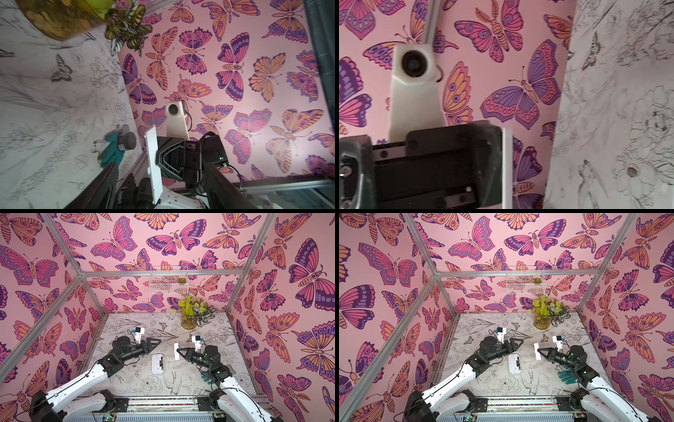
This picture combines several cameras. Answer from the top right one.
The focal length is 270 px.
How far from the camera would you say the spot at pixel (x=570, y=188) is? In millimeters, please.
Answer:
Around 615 millimeters
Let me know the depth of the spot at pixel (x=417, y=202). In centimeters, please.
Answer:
Around 21.0 centimeters
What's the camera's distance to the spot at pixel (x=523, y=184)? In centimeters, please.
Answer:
Around 82.8 centimeters
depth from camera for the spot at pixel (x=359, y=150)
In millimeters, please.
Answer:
Around 156 millimeters
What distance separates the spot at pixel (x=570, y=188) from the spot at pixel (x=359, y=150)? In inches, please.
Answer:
Around 21.0 inches
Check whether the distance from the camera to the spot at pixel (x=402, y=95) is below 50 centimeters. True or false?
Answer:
True
